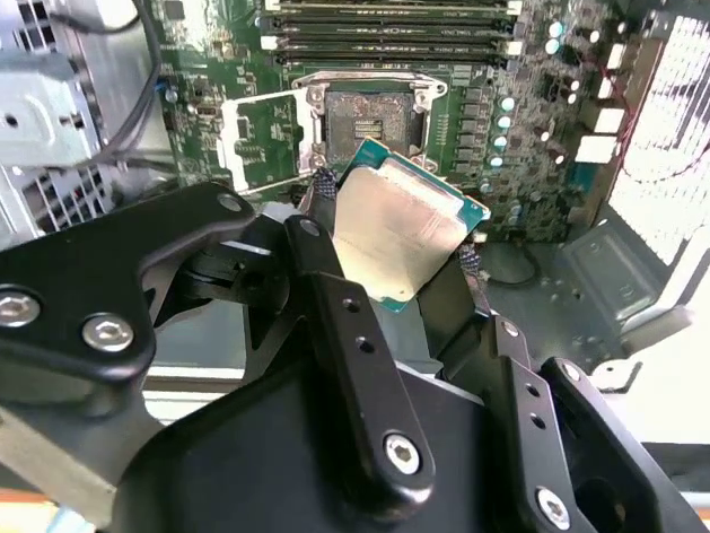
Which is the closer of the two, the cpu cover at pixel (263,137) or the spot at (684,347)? Going with the spot at (684,347).
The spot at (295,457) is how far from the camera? Approximately 6 cm.
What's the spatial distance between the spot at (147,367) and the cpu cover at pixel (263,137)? It's about 28 cm.
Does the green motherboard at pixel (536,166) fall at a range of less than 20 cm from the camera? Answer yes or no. no
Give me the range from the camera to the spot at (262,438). I'd estimate 6 cm.
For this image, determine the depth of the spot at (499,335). Roughly 12 cm.
